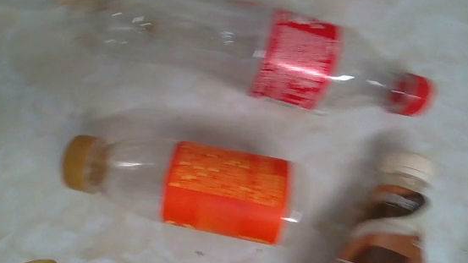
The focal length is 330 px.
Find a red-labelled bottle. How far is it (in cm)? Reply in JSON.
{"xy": [294, 57], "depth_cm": 21.0}
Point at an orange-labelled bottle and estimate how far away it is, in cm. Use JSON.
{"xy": [222, 191], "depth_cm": 19.9}
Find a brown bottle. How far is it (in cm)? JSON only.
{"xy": [378, 238], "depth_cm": 21.6}
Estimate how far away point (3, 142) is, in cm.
26.3
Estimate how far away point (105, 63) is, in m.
0.268
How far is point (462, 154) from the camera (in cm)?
26.2
